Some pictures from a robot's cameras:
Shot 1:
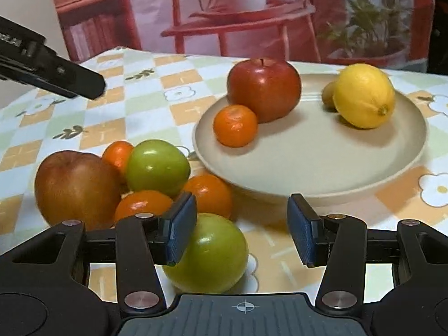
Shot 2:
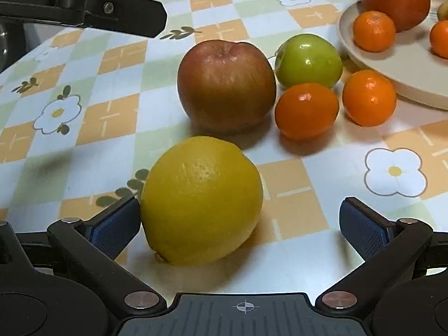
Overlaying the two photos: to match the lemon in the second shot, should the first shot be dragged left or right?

left

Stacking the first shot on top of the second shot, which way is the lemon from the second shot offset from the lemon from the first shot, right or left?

left

